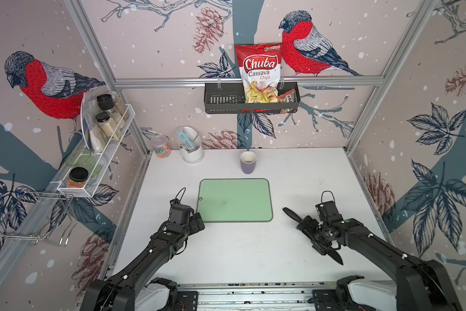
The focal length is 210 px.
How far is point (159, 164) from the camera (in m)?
1.170
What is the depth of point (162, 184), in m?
1.090
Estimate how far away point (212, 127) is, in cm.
117.5
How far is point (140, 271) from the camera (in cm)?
48.7
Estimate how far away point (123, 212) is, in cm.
103.6
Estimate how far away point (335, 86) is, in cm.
100.9
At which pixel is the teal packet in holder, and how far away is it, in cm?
(188, 143), 106.0 cm
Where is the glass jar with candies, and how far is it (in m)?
(161, 144), 1.141 m
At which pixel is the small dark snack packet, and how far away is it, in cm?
(291, 96), 87.6 cm
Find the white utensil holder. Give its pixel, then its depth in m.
(189, 140), 1.062 m
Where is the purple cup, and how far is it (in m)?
(248, 158), 1.124 m
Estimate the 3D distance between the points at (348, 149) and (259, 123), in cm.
54.8
